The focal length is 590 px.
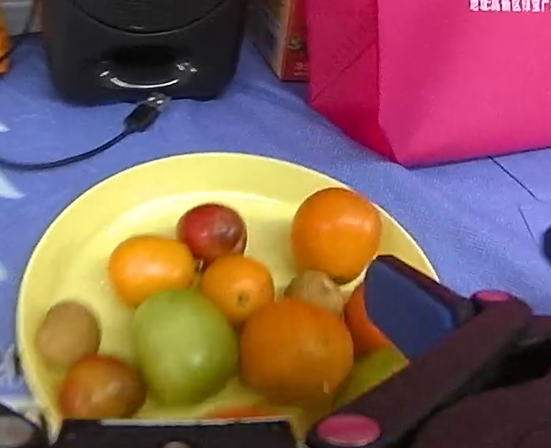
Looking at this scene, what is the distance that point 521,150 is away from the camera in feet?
1.287

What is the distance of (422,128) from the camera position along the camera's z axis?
331 mm

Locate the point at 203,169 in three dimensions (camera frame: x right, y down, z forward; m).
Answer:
(-0.037, -0.027, 0.297)

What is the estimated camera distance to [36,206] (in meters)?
0.274

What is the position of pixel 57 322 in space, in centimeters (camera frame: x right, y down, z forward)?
(-8.1, 4.0, 21.1)

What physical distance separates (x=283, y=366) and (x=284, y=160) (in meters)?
0.153

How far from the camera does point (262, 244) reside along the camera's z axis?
28.6 centimetres

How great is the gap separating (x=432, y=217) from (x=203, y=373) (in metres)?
0.166

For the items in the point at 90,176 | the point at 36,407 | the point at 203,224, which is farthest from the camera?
the point at 90,176

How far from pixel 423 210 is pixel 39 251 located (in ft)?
0.652

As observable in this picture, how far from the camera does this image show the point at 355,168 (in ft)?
1.085

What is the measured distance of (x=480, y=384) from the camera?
82 millimetres

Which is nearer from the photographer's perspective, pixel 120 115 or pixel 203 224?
pixel 203 224

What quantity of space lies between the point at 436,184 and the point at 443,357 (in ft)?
0.908

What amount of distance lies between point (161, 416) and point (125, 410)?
0.79 inches

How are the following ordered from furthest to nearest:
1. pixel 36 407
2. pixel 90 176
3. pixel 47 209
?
1. pixel 90 176
2. pixel 47 209
3. pixel 36 407

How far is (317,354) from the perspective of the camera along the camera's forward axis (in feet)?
0.688

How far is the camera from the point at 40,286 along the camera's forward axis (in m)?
0.227

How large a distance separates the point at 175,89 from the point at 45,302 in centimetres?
17.6

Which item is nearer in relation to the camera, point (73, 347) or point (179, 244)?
point (73, 347)

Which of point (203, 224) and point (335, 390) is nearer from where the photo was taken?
point (335, 390)

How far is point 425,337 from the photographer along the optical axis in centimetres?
11.1

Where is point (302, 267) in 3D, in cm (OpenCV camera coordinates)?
(1.2, 2.0, 26.9)
